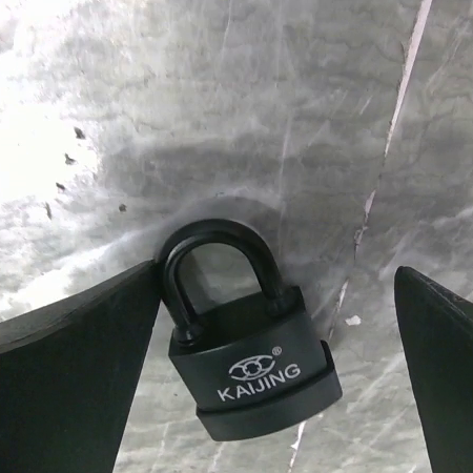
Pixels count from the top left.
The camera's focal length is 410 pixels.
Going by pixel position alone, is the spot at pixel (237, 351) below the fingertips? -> Yes.
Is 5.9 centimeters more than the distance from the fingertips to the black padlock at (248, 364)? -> Yes.
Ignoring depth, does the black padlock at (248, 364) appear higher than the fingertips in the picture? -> No.
